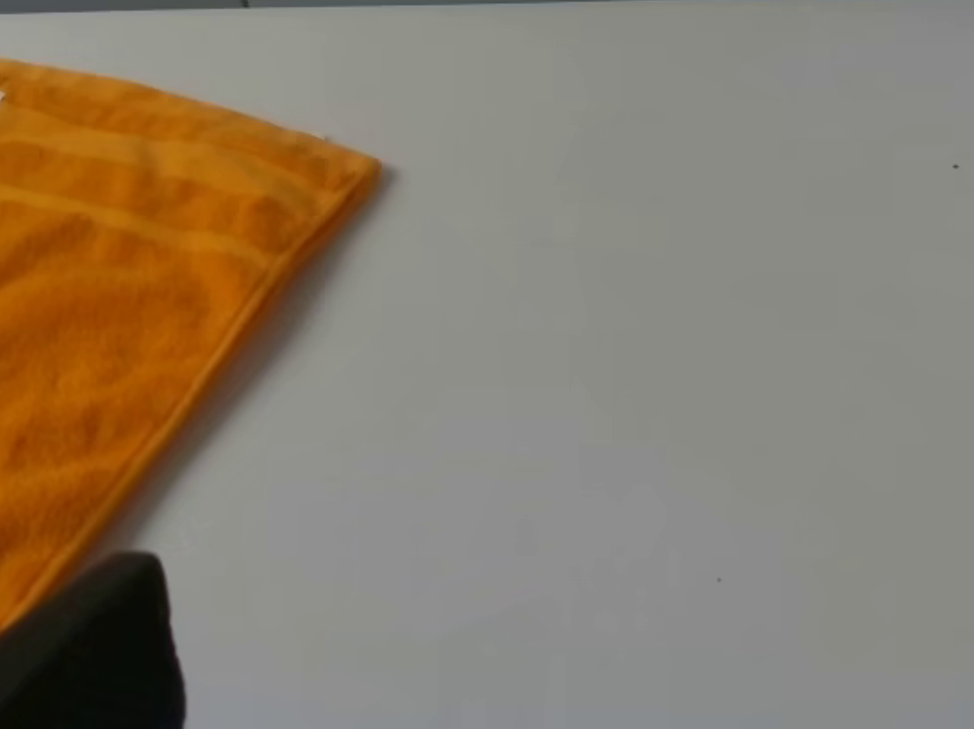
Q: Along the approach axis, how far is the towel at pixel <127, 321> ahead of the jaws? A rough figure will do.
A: about 34 centimeters
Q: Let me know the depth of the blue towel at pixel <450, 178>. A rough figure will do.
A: blue towel not visible
